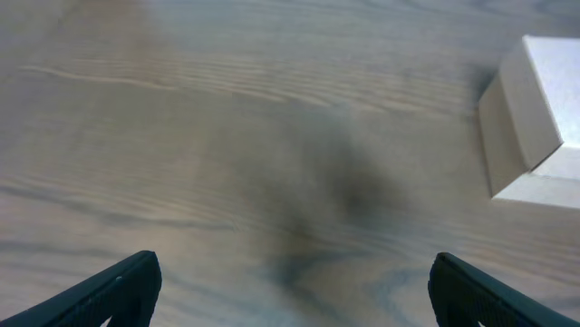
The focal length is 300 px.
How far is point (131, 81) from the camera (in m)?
0.44
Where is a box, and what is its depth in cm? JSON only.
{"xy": [530, 99], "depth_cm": 25.9}
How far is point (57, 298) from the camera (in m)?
0.06
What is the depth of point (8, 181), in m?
0.37
